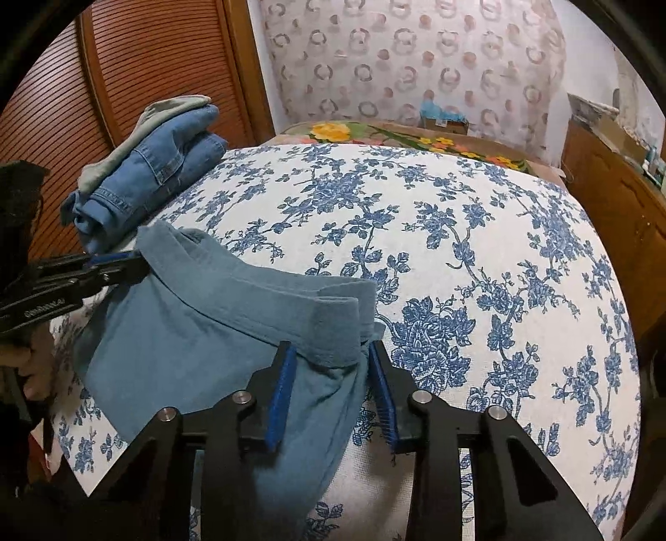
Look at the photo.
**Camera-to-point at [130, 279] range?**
169 millimeters.

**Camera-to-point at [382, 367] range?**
100 millimeters.

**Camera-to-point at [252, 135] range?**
1172 millimeters.

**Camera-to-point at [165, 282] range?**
165 millimeters.

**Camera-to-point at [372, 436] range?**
122 millimeters.

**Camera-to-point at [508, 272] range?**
179 millimeters.

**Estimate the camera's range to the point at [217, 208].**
250 millimeters.

